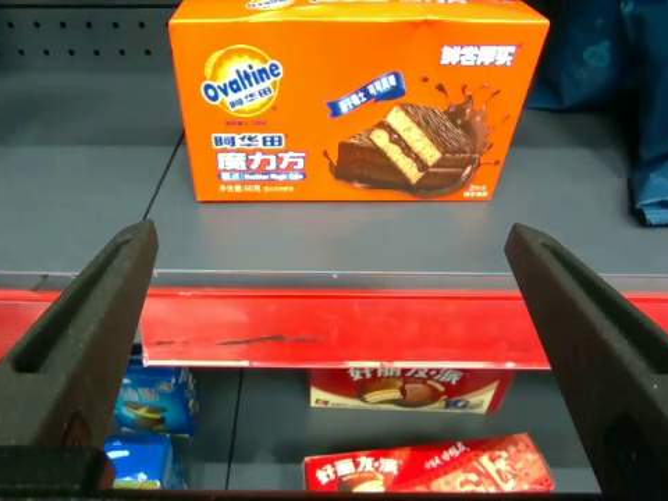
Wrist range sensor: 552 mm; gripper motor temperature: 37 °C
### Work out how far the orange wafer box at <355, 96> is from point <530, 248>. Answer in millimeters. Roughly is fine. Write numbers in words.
one hundred fifty-seven millimetres

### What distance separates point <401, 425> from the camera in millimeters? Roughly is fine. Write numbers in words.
six hundred three millimetres

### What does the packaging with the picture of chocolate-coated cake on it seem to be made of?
It seems to be made of thin printed cardboard.

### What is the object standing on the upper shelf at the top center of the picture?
An orange Ovaltine snack box

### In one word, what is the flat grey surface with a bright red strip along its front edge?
Shelf

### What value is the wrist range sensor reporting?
The wrist range sensor is reporting 552 mm.

